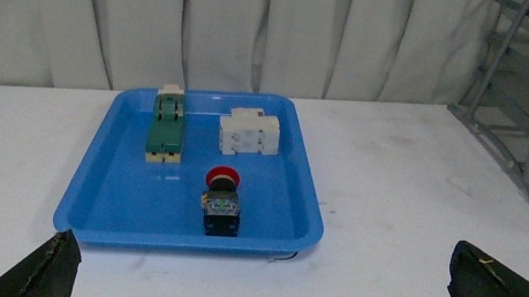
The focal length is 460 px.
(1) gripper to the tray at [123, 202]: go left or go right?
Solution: Left.
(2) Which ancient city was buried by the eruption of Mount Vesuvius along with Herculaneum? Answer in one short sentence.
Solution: Pompeii was buried along with Herculaneum.
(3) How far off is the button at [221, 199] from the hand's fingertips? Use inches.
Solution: 14.4 inches.
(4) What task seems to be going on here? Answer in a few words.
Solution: Handling block-like objects in a tray
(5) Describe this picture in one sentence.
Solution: A blue tray on a pale surface holds a green block-like object, a white block-like object and a black one with a round red top, with dark gripper fingers at the lower corners and a light curtain behind.
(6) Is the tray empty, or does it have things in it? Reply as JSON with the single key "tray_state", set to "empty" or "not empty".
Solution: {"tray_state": "not empty"}
